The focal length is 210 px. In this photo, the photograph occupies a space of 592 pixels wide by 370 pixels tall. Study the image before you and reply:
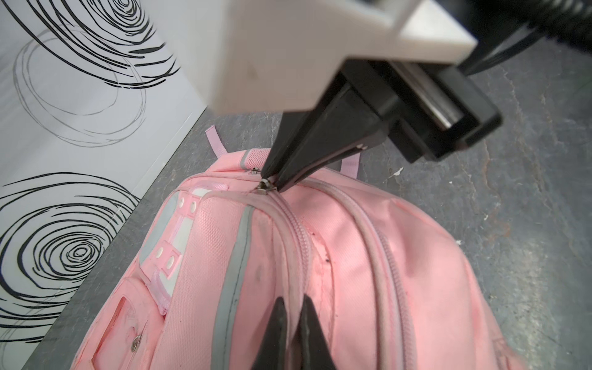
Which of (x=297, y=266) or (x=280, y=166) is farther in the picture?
(x=280, y=166)

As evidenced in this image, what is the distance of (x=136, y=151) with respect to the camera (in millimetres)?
500

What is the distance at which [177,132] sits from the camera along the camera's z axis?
0.567 meters

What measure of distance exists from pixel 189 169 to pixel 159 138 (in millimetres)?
152

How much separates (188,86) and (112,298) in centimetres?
51.1

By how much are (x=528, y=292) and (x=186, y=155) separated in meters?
0.590

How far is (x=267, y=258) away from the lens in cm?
10.3

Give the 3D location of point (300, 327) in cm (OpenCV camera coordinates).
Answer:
(0.2, 4.9, 7.8)

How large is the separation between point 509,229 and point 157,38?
0.729 meters

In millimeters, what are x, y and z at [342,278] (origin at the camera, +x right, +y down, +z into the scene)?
(23, 40, 97)

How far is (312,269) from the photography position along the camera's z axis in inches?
3.76

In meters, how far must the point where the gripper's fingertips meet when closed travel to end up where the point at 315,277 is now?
0.016

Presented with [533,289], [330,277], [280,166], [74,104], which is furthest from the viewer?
[74,104]

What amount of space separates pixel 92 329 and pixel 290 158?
336mm

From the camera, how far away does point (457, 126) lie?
7.6 centimetres

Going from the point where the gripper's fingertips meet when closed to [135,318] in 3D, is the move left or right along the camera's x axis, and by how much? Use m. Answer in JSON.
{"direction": "left", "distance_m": 0.164}

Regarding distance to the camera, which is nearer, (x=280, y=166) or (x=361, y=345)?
(x=361, y=345)

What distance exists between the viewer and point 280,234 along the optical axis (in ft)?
0.330

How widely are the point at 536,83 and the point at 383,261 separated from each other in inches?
14.50

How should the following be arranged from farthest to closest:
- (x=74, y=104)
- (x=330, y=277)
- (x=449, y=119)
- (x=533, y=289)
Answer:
1. (x=74, y=104)
2. (x=533, y=289)
3. (x=330, y=277)
4. (x=449, y=119)

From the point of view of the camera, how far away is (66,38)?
38.2 cm

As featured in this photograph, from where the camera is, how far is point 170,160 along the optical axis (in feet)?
1.699

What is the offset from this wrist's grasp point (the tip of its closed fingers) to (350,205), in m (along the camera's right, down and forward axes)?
(0.032, -0.042, 0.021)

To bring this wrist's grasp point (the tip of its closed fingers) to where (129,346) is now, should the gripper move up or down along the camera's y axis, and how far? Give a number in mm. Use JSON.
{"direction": "down", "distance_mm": 94}

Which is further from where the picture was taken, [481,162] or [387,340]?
[481,162]

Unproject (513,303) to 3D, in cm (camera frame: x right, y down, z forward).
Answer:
(19.8, 9.7, 18.6)

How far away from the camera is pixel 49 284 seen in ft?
1.364
